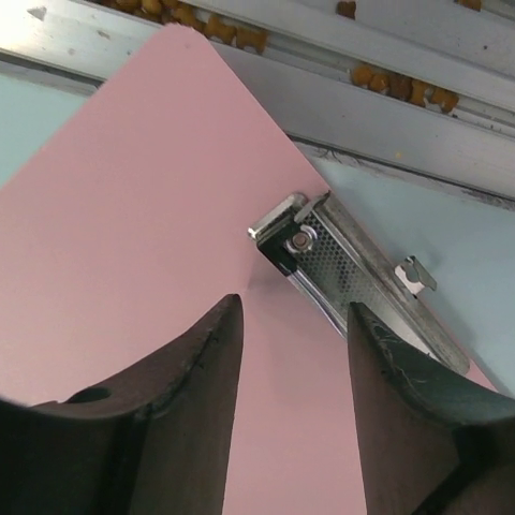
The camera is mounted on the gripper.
1. Gripper needs to go left or right to reach the pink clipboard located at (105,247)?
(A) right
(B) left
(B) left
2. What forward advance puts the fingertips level with the pink clipboard located at (105,247) in mm?
16 millimeters.
